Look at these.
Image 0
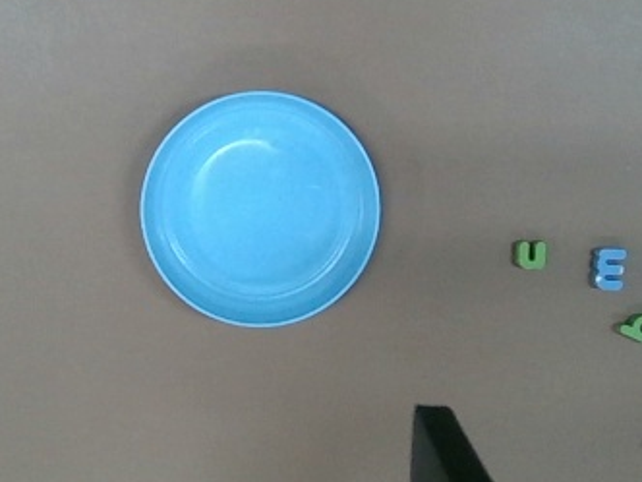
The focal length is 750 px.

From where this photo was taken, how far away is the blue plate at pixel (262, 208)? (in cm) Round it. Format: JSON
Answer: {"estimate_cm": 65}
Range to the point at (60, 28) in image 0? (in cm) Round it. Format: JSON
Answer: {"estimate_cm": 60}
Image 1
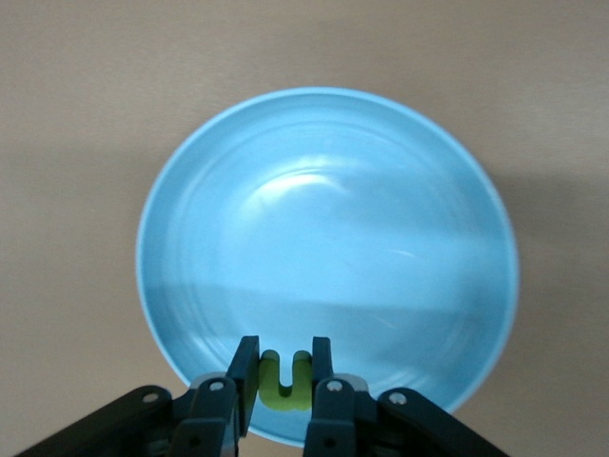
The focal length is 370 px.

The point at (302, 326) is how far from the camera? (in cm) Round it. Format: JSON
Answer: {"estimate_cm": 22}
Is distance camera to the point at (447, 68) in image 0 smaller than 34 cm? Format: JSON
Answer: {"estimate": false}
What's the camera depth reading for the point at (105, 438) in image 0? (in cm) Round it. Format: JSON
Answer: {"estimate_cm": 68}
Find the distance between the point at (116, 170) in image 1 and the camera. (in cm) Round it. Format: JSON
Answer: {"estimate_cm": 22}
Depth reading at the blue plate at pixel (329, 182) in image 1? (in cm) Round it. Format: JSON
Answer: {"estimate_cm": 20}
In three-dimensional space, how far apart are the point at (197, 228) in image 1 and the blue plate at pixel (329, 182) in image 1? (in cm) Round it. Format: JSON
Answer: {"estimate_cm": 8}
